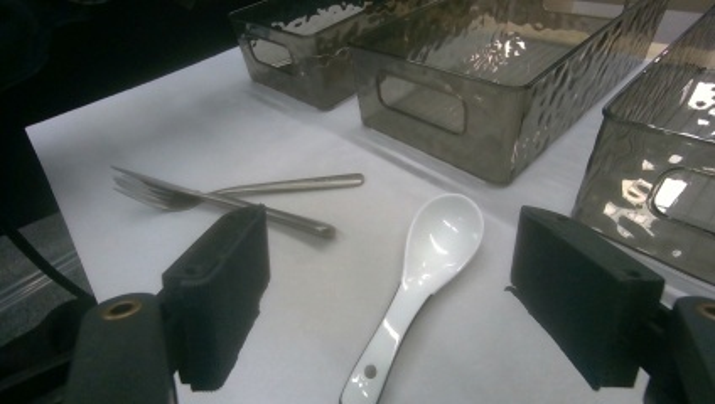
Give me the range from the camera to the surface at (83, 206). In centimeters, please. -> 31.0 centimeters
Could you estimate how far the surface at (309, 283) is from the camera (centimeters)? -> 22.2 centimeters
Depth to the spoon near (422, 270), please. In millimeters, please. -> 216 millimeters
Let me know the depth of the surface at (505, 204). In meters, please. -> 0.248 meters
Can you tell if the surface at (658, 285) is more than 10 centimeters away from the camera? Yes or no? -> no
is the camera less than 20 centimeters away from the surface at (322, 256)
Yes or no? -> no
